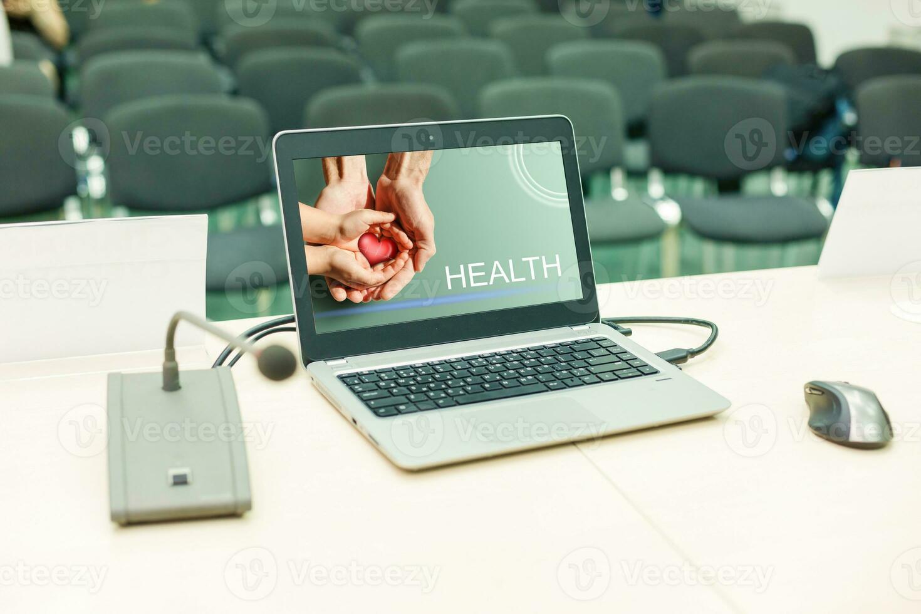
How far off is the laptop keyboard from whoever took this picture? ~120 cm
Which object, the conference microphone at 182,435 or the laptop at 468,292, has more distance to the camera? the laptop
The black keyboard key at 501,394 is less than 150 cm from camera, true? yes
What's the camera depth reading for the laptop screen bezel? ~126 cm
300 cm — is pixel 375,287 closer than that to the camera? yes
Give me the depth of the computer mouse. ~112 cm
Camera-to-pixel 158,254 range? ~121 cm
I want to know how far pixel 190,237 is from the camera. ~122 cm
